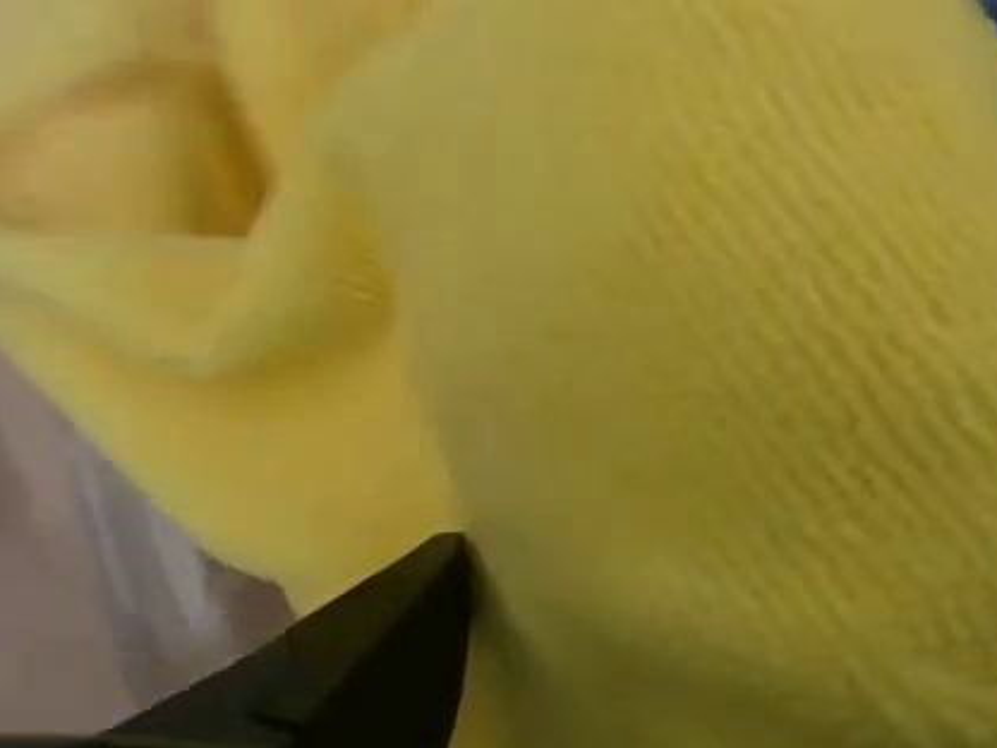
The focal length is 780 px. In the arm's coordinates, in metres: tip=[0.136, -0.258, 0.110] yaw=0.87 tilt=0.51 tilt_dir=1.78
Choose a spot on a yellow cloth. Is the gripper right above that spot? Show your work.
Yellow cloth: pixel (624, 260)
Where the gripper would land: (650, 574)
Offset right in the picture ≈ -0.018 m
Offset up in the picture ≈ 0.033 m
Picture right, in the arm's axes = (cos(yaw), sin(yaw)) = (cos(0.87), sin(0.87)) = (0.645, 0.764)
Picture up, in the arm's axes = (-sin(yaw), cos(yaw)) = (-0.764, 0.645)
Move = offset right × picture right + offset up × picture up = -0.018 × (0.645, 0.764) + 0.033 × (-0.764, 0.645) = (-0.037, 0.008) m
Goal = tip + move = (0.136, -0.258) + (-0.037, 0.008) = (0.099, -0.250) m
Distance to move = √((-0.037)² + 0.008²) = 0.038 m
Lined up (within 0.02 m)? 0.038 ≥ 0.02, so no
